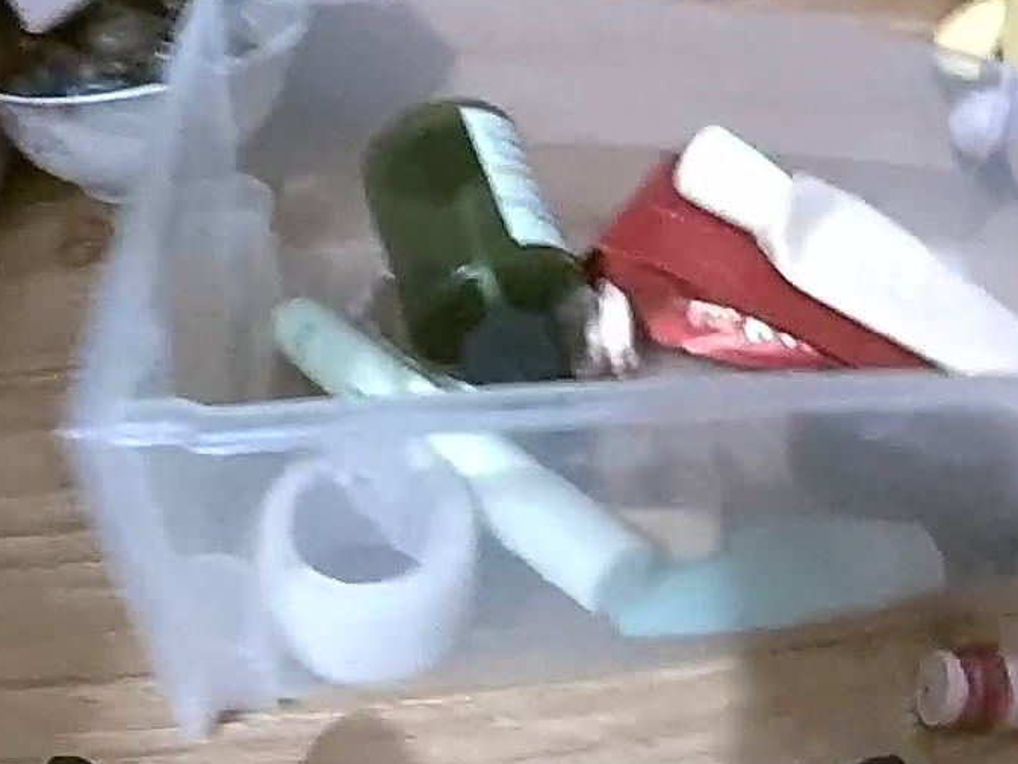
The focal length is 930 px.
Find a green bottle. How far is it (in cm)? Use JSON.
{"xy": [465, 239], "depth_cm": 18.7}
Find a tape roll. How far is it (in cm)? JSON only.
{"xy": [366, 572], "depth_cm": 13.3}
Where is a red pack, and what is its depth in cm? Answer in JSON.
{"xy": [707, 285], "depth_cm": 21.0}
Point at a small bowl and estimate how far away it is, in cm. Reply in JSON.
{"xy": [71, 118], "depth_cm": 21.8}
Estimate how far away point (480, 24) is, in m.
0.215
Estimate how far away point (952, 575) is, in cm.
16.8
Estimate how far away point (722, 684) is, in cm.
17.3
